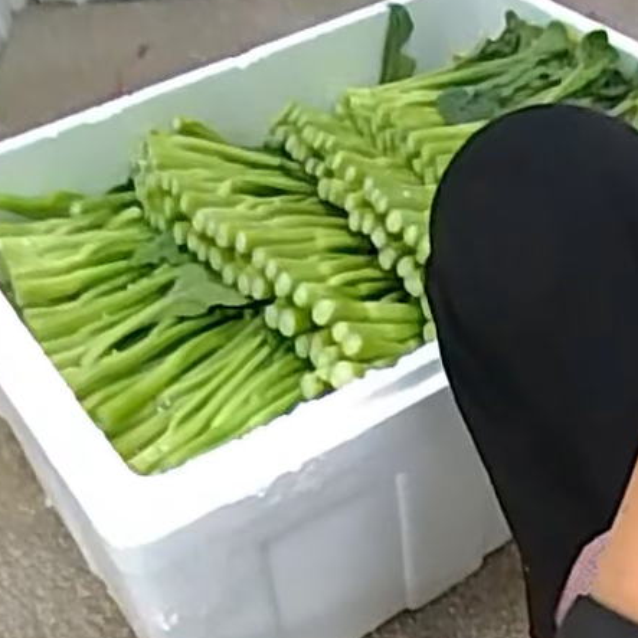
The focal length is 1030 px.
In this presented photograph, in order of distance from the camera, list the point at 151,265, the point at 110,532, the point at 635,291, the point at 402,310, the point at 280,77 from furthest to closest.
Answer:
1. the point at 280,77
2. the point at 151,265
3. the point at 402,310
4. the point at 635,291
5. the point at 110,532

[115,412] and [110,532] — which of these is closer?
[110,532]

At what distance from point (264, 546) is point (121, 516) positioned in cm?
9.1

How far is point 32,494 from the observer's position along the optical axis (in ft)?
2.792

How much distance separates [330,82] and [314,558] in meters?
0.510

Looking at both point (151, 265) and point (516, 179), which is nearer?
point (516, 179)

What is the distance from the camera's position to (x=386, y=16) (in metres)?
0.947

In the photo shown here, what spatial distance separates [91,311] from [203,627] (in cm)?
24.2

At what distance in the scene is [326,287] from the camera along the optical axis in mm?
664

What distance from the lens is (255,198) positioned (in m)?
0.768

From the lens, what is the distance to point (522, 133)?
51.1 cm

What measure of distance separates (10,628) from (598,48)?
2.112 ft

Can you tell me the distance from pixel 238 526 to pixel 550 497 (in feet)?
0.570

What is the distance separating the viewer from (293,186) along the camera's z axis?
79.6cm

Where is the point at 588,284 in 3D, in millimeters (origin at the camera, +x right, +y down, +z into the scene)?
(161, -21, 604)

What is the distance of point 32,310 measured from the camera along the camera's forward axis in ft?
2.369

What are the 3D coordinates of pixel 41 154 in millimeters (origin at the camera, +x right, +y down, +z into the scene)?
(-220, -129, 847)

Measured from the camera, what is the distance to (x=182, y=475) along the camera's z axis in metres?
0.547

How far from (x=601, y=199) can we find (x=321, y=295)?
18.8cm

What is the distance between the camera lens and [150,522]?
53.4 centimetres

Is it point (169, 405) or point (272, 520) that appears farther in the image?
point (169, 405)

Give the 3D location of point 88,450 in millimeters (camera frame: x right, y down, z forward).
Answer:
(-125, 72, 567)

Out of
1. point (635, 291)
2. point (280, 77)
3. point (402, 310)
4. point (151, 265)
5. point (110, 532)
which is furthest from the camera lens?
point (280, 77)
